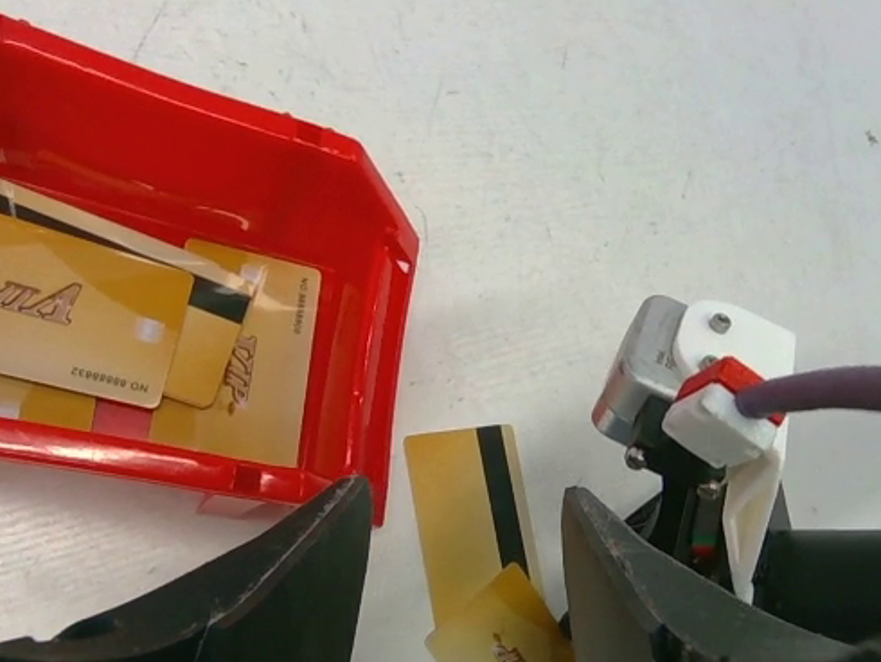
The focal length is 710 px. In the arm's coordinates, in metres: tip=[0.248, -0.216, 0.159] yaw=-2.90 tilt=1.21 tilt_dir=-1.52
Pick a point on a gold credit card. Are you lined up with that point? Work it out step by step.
Gold credit card: pixel (20, 301)
Spot straight below the gripper: (306, 552)
Gap right in the picture ≈ -0.107 m
Gap up in the picture ≈ 0.076 m
Picture right, in the arm's axes = (cos(yaw), sin(yaw)) = (cos(-2.90), sin(-2.90)) = (-0.971, -0.239)
Picture up, in the arm's axes = (-sin(yaw), cos(yaw)) = (0.239, -0.971)
Move = gap right × picture right + gap up × picture up = -0.107 × (-0.971, -0.239) + 0.076 × (0.239, -0.971) = (0.122, -0.048) m
New position = tip + move = (0.248, -0.216) + (0.122, -0.048) = (0.370, -0.264) m
Distance to move = √(0.122² + (-0.048)²) = 0.131 m
Lined up (within 0.02 m)? 0.131 ≥ 0.02, so no
